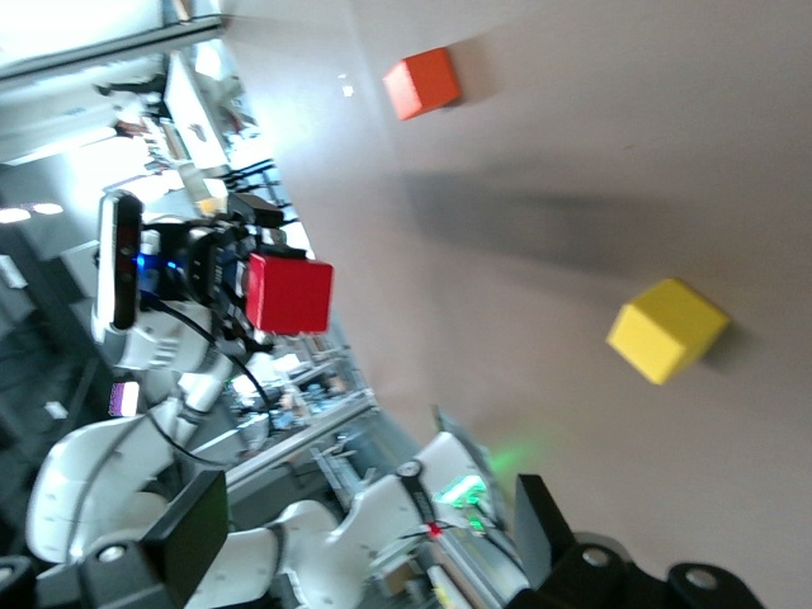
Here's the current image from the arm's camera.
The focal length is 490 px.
Question: For an arm entering from the left edge of the camera's view, which of the block at 421,85 or the yellow cube at 666,329 is first in line? Return JSON.
Answer: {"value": "the block"}

Question: Should a rope on the yellow cube at 666,329 be pulled rightwards to centre it in the frame? Return JSON.
Answer: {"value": "no"}

Question: Reading the photo row by row from the top, which of the yellow cube at 666,329 or the block at 421,85 would you reach first? Return JSON.
Answer: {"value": "the block"}

Question: Calling sorted(objects, key=lambda o: o.y) on pixel coordinates with y pointing down, which is last, the yellow cube at 666,329 or the block at 421,85? Return JSON.
Answer: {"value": "the yellow cube"}

